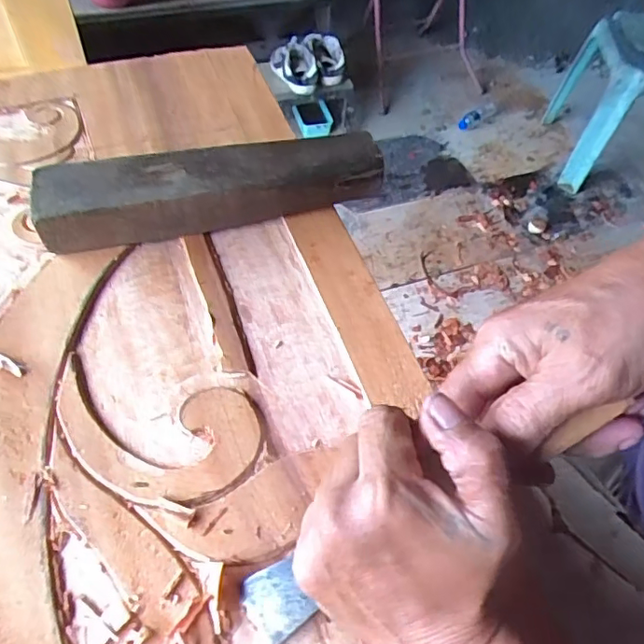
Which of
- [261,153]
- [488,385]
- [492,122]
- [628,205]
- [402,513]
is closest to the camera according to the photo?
[402,513]

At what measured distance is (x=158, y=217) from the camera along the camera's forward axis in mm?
408

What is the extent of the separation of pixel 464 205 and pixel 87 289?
5.275ft

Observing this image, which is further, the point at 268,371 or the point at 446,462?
the point at 268,371

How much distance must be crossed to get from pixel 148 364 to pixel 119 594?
5.57 inches

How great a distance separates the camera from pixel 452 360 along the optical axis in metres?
1.497

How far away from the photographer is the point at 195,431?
1.143 ft

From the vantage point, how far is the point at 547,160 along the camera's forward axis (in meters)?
2.073

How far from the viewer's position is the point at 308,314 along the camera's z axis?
1.337 feet

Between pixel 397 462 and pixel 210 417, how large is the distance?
0.146 metres

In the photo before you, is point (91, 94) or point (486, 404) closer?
point (486, 404)

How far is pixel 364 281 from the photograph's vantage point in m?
0.424

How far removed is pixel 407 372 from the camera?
1.248 ft

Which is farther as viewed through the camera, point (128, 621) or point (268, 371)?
point (268, 371)

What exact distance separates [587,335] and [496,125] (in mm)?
2074

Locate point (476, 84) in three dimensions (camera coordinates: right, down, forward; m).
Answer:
(0.615, -0.946, 2.204)

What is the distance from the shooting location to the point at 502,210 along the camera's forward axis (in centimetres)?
182.6

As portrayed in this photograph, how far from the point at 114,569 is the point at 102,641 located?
34 mm

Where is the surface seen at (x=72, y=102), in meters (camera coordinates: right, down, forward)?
(-0.232, -0.204, 0.513)

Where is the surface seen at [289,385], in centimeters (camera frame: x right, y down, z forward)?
(-2.2, 4.3, 37.4)

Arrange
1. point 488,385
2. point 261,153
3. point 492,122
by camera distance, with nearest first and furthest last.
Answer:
point 488,385 < point 261,153 < point 492,122

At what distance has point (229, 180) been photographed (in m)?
0.413

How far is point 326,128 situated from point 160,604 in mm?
1802
